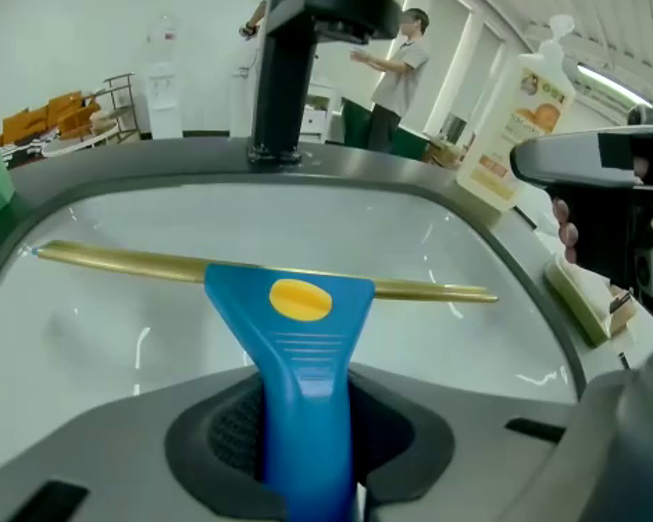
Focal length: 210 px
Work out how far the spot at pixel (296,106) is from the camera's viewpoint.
0.17 metres

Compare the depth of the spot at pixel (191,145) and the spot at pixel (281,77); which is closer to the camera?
The spot at pixel (281,77)

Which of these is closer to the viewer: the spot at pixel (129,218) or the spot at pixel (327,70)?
The spot at pixel (129,218)

